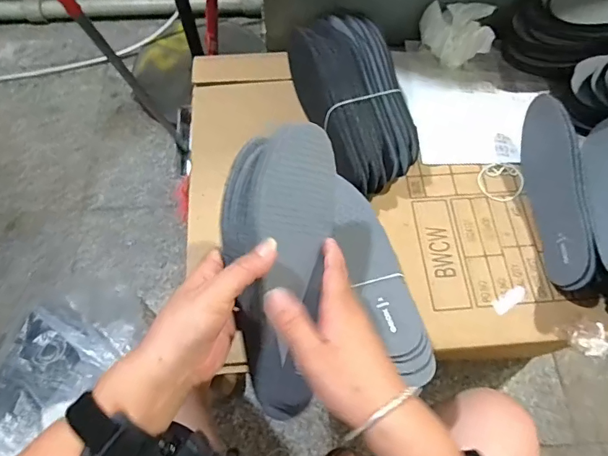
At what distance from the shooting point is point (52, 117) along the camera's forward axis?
1.331 m

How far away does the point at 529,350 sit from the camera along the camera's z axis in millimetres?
1072

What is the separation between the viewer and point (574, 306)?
1.656 feet

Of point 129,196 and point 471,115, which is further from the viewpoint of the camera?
point 129,196

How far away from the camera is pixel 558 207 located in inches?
20.16

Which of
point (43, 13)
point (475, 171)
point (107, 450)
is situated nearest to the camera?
point (107, 450)

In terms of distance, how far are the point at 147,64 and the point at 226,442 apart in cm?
103.4

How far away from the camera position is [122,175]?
123.9 centimetres

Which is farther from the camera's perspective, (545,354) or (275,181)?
(545,354)

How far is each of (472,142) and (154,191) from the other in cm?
88.3

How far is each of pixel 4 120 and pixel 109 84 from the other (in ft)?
1.048

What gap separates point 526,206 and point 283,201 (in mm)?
342

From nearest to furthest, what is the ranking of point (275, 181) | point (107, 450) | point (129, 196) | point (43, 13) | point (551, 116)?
point (107, 450), point (275, 181), point (551, 116), point (129, 196), point (43, 13)

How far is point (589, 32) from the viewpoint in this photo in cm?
55.8

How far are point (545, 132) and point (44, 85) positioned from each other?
1.392m

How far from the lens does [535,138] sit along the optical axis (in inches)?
21.53

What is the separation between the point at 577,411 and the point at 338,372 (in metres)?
1.021

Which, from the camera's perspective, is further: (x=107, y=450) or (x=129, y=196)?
(x=129, y=196)

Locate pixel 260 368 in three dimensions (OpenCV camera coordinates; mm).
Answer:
(-34, 108, 351)

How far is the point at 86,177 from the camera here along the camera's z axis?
122.9cm

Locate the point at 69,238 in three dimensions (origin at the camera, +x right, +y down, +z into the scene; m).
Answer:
(-0.601, 0.026, 1.161)

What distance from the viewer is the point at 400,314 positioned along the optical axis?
1.446 ft

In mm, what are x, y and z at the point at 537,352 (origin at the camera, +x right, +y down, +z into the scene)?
(553, 295, 1075)
